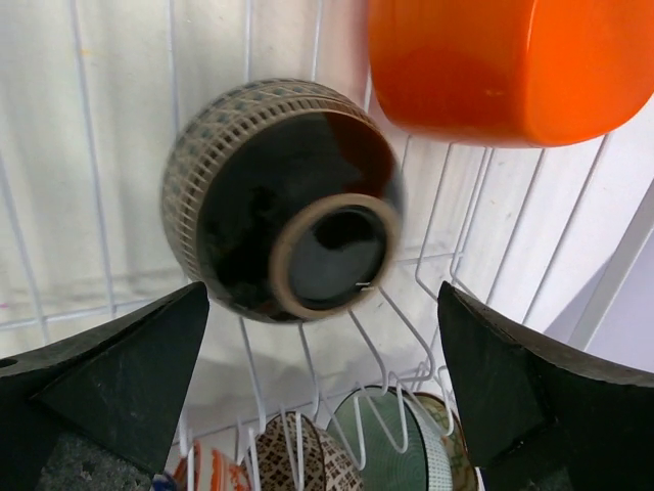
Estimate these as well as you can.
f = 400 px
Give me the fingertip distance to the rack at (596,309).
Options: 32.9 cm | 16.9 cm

16.9 cm

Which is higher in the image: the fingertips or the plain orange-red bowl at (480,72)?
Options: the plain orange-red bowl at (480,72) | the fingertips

the plain orange-red bowl at (480,72)

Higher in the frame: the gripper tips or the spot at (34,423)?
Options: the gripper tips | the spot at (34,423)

the gripper tips

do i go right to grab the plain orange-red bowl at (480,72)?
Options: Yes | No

Yes

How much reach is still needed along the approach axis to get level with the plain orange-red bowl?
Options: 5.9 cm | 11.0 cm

5.9 cm

